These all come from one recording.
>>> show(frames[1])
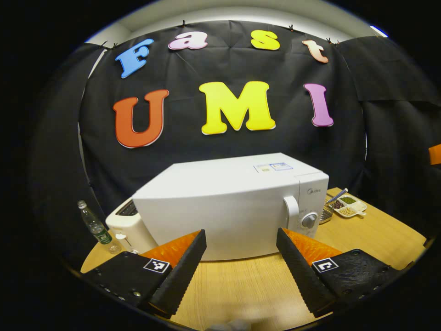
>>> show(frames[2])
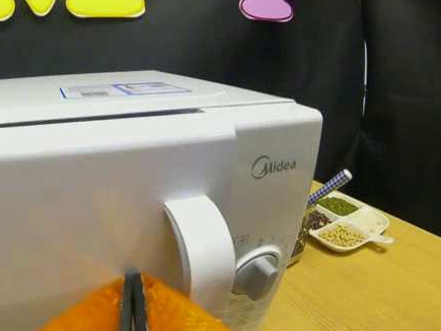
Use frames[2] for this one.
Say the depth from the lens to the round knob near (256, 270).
about 19.9cm
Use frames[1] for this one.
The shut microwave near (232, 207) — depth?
about 26.0cm
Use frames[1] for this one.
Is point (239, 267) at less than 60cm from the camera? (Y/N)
Y
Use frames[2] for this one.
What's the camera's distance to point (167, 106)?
about 16.7cm
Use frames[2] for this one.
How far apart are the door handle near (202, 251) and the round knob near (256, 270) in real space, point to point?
about 8.4cm
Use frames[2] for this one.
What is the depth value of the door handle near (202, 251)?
about 13.0cm
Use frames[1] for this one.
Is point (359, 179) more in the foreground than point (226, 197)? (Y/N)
N
